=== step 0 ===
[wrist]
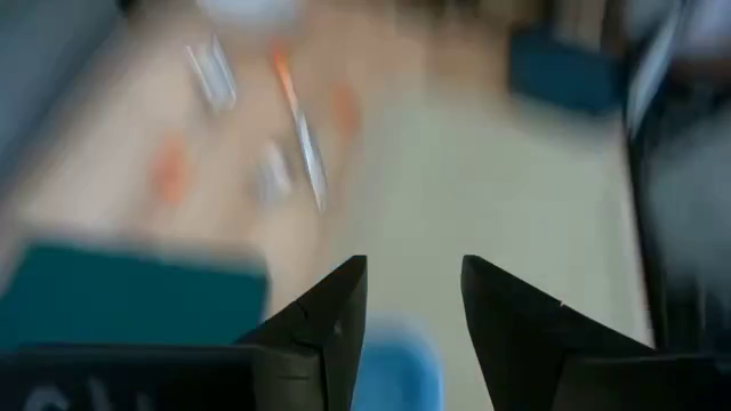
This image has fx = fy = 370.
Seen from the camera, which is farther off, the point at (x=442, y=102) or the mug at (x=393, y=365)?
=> point at (x=442, y=102)
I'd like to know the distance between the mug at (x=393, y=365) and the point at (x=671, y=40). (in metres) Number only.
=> 0.640
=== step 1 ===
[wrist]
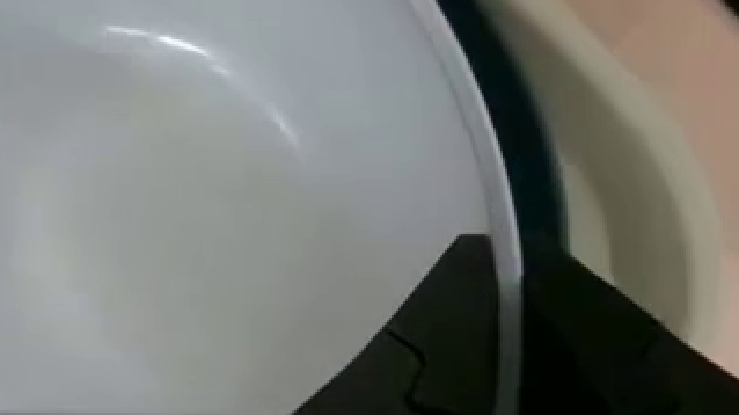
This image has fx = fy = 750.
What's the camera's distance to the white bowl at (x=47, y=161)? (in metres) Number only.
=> 0.152
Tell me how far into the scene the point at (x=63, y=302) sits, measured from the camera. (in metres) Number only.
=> 0.157
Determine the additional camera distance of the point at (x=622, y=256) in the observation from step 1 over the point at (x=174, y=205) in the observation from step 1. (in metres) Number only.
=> 0.033
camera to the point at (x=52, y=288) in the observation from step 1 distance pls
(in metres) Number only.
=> 0.156
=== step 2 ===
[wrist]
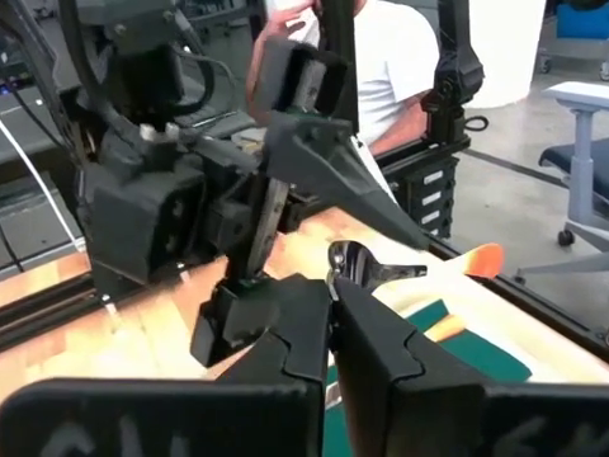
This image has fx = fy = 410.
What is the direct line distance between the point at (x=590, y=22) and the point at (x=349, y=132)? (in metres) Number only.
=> 3.472
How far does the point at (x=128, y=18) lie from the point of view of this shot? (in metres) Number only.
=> 0.195
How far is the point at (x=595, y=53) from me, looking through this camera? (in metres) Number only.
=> 2.895
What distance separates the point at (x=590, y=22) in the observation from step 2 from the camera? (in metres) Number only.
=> 2.832
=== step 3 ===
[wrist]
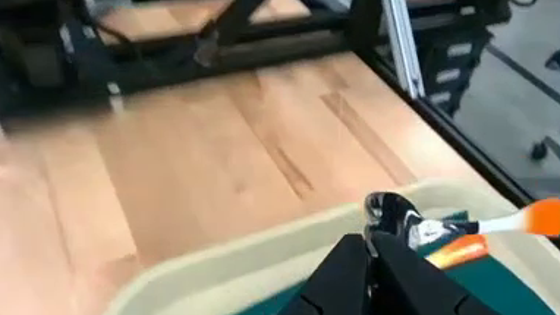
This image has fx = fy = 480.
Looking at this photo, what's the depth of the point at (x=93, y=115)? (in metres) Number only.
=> 0.467
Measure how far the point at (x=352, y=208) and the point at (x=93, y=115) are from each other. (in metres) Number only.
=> 0.266
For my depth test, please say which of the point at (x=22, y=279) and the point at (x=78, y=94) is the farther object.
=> point at (x=78, y=94)
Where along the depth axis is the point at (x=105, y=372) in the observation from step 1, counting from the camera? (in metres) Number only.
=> 0.158
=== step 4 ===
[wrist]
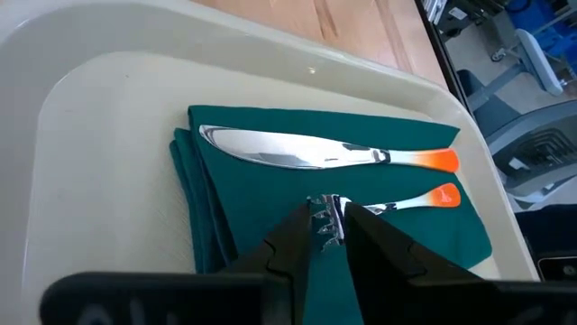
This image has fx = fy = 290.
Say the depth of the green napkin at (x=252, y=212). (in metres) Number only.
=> 0.130
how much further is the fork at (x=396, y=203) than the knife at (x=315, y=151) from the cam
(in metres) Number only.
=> 0.026
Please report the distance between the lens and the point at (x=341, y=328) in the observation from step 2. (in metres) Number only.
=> 0.088
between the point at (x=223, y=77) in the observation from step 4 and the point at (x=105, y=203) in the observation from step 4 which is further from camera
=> point at (x=223, y=77) in the observation from step 4
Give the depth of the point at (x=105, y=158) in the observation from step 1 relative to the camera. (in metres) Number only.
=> 0.151
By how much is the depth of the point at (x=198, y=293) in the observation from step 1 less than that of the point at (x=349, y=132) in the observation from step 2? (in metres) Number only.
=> 0.063
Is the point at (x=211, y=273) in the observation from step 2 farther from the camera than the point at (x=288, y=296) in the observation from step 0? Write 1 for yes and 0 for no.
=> 1
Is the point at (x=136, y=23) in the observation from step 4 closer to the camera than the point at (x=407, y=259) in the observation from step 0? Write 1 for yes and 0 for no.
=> 1
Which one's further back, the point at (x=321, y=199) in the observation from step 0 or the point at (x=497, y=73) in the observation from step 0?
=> point at (x=497, y=73) in the observation from step 0
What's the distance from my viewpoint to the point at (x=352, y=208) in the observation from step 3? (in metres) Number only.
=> 0.385
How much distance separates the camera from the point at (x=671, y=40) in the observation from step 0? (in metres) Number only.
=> 0.557
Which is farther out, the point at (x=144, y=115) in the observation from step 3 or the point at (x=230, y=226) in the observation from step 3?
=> point at (x=144, y=115) in the observation from step 3
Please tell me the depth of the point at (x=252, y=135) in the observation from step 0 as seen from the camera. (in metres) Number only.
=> 0.483
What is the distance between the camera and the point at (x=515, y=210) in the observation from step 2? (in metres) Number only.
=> 1.914
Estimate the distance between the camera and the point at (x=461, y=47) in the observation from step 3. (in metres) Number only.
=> 0.677
